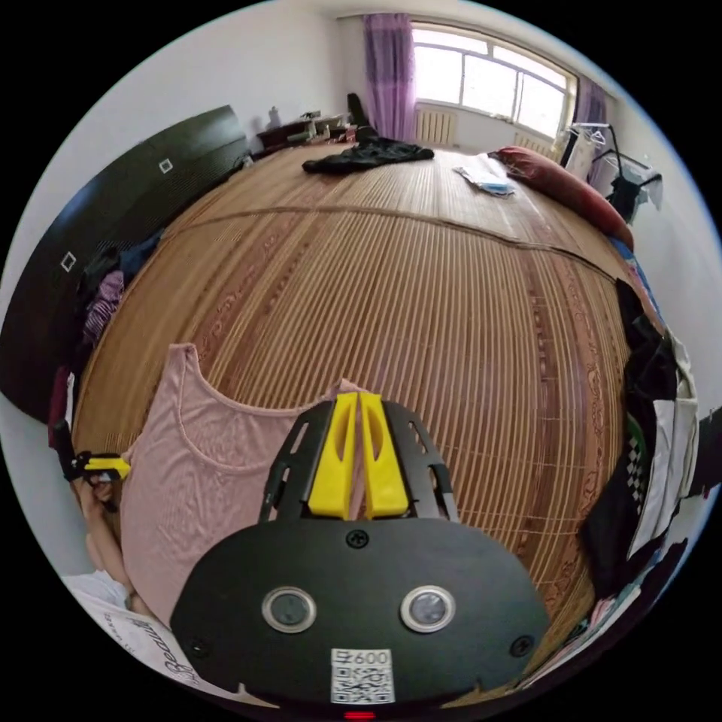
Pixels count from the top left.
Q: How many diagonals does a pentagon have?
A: A pentagon has five diagonals.
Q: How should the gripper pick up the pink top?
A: Pinch it gently by a shoulder strap and lift slowly so the fabric doesn't stretch or snag.
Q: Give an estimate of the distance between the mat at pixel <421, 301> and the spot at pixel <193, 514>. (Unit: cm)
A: 50.6
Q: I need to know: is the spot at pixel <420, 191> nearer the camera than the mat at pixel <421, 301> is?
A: nope
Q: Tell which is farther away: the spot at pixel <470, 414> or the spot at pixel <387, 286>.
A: spot at pixel <387, 286>
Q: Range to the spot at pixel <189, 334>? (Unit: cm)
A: 34.9
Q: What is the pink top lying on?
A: A brown striped mat.
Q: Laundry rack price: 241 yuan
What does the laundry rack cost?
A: The laundry rack costs 241 yuan.
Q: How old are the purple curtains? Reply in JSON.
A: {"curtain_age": null, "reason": "can't tell from the photo"}
